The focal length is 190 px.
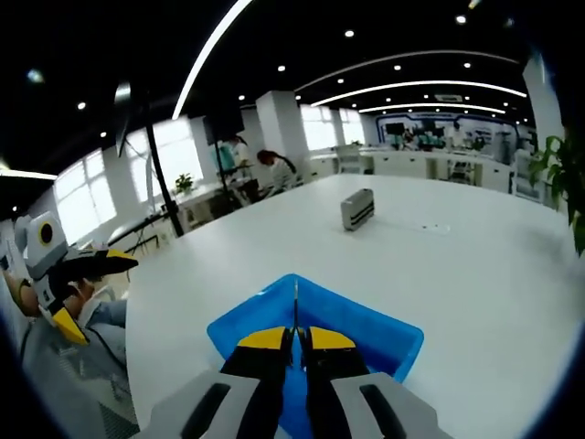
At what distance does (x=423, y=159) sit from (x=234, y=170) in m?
2.192

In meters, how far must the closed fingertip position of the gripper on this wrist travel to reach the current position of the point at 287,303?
0.105

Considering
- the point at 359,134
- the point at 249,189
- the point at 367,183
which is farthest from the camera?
the point at 359,134

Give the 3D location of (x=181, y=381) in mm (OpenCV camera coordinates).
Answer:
(-131, 170, 145)

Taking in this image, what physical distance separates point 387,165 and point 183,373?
275.5 centimetres

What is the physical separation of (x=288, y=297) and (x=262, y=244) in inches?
9.08

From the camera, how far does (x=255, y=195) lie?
2571 mm

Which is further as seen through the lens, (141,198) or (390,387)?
(141,198)

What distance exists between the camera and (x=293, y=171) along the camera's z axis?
2149 mm

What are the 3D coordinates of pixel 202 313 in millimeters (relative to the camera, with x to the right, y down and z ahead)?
(-143, 122, 257)

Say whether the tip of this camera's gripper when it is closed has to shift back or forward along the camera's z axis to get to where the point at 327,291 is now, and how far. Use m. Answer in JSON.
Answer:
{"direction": "forward", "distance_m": 0.064}

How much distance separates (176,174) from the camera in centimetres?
350.7

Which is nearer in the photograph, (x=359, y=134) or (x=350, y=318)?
(x=350, y=318)

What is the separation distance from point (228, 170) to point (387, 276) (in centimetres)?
175.0

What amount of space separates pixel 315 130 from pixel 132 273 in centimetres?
557.5

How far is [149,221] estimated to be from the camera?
0.567 m

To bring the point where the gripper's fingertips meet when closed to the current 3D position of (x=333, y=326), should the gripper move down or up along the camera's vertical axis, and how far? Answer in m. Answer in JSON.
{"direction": "down", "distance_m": 0.038}

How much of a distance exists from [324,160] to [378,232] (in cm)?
301.0

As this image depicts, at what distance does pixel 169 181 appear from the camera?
3427 mm

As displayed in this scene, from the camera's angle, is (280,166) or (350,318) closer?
(350,318)

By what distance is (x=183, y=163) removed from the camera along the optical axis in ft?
11.633

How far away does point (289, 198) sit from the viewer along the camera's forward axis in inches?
30.96

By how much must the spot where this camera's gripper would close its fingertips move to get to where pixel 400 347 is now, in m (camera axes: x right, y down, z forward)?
(0.087, 0.035, 0.001)

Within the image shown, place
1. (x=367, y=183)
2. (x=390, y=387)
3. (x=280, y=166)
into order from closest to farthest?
(x=390, y=387), (x=367, y=183), (x=280, y=166)

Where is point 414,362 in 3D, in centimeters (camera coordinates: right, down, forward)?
(11.7, 12.6, 13.1)

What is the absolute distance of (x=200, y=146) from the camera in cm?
371.7

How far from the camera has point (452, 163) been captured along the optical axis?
274.1 centimetres
